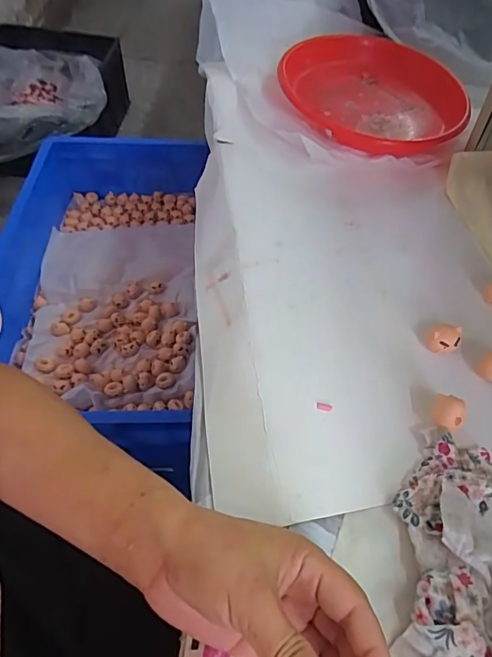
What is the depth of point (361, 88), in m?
0.571
